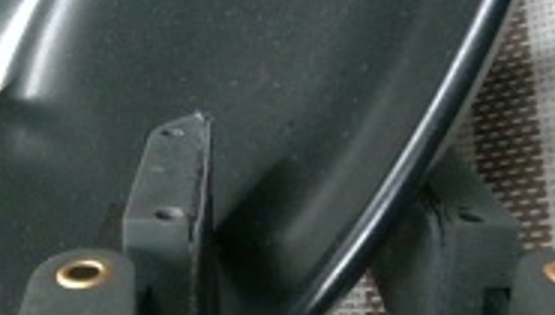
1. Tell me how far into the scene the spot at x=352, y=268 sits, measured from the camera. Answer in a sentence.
The camera is separated from the spot at x=352, y=268 by 7.6 centimeters.
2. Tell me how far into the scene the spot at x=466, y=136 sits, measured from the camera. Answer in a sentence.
The camera is separated from the spot at x=466, y=136 by 12.5 centimeters.
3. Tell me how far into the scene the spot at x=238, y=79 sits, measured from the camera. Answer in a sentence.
The camera is separated from the spot at x=238, y=79 by 14.0 centimeters.
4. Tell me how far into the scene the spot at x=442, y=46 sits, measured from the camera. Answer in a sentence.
The camera is separated from the spot at x=442, y=46 by 7.6 centimeters.
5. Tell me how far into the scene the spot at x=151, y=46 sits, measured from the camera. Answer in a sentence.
The camera is separated from the spot at x=151, y=46 by 17.8 centimeters.
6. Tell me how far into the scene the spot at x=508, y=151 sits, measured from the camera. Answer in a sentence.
The camera is separated from the spot at x=508, y=151 by 12.0 centimeters.
